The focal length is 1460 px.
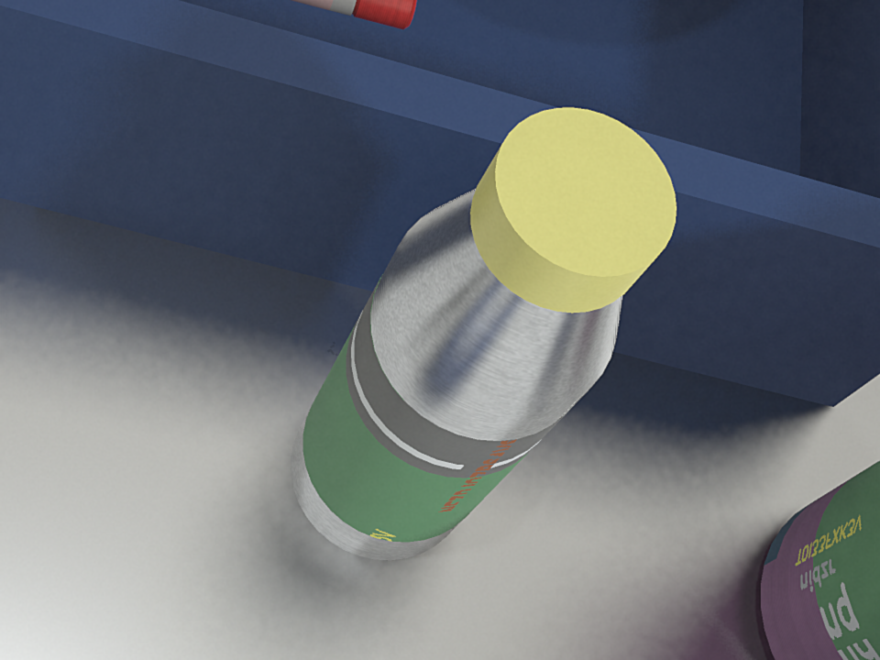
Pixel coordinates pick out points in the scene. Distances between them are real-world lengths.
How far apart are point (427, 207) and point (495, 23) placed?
0.100 meters

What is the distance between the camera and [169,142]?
0.315 m

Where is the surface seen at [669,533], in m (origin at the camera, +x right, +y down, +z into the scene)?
(0.056, 0.050, 0.357)

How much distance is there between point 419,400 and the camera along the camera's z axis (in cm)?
26.0

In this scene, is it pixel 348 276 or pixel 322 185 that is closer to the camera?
pixel 322 185

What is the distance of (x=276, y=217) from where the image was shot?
1.105 ft

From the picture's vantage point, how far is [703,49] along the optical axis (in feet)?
1.383

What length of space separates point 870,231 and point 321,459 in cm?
12.8

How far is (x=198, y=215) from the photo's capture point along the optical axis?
1.118 ft

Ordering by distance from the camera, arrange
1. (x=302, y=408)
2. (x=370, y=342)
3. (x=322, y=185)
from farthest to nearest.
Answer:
(x=302, y=408) → (x=322, y=185) → (x=370, y=342)

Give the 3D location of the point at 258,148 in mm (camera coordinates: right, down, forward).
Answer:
(-39, -39, 312)

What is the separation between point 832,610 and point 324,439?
0.117 meters

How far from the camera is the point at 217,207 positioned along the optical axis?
336mm

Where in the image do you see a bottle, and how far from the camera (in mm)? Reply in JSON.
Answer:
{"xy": [481, 334], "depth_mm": 241}

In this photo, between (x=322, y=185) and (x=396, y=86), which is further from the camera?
(x=322, y=185)

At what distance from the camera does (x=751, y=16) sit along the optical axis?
0.432m

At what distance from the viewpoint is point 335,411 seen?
29.5 centimetres

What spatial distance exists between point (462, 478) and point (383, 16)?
0.118 metres
